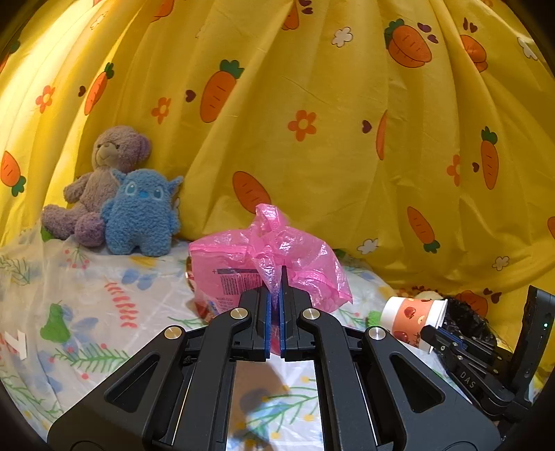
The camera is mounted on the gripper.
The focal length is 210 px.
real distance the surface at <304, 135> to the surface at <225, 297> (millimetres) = 465
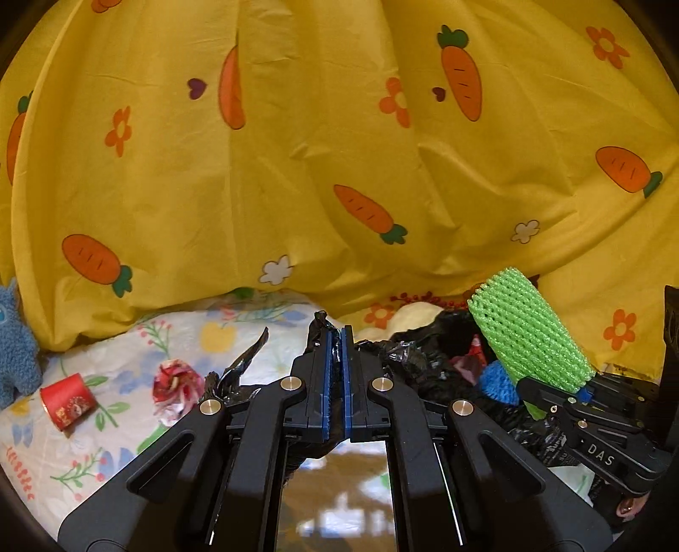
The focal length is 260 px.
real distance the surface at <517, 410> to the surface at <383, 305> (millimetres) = 455
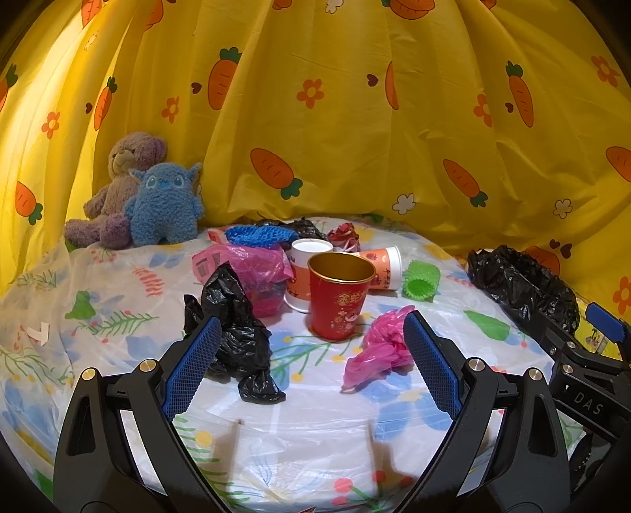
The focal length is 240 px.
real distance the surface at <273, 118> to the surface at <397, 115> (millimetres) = 309
